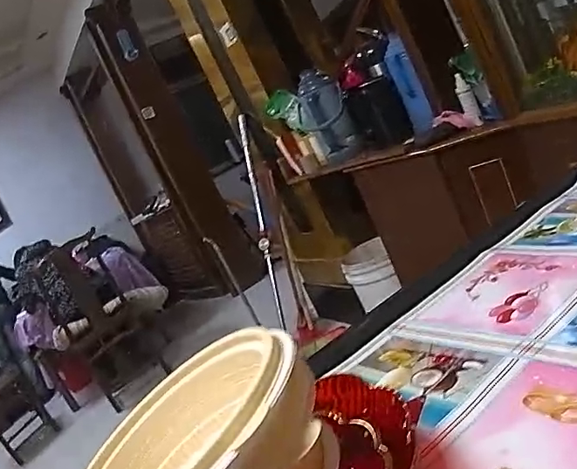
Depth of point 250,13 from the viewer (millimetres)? Roughly 2185 mm
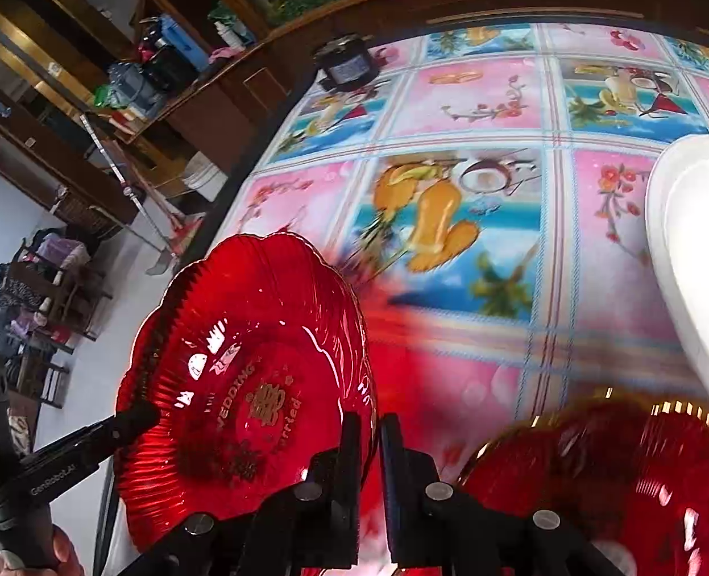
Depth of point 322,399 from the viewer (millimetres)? Roughly 186 mm
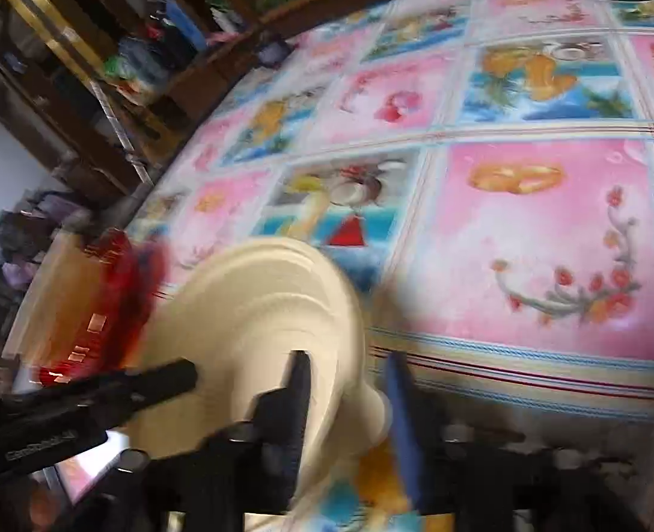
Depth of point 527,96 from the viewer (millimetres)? Roughly 209 mm
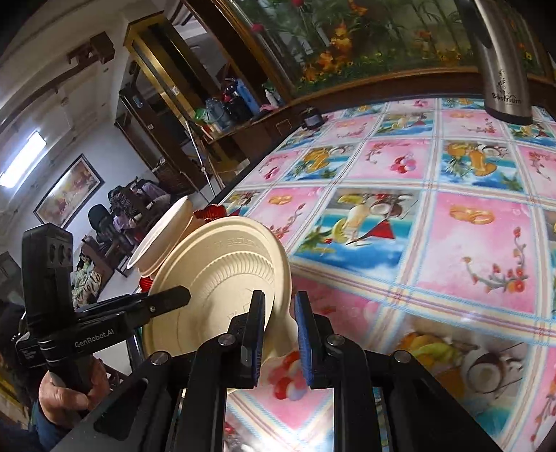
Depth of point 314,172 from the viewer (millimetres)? Roughly 389 mm
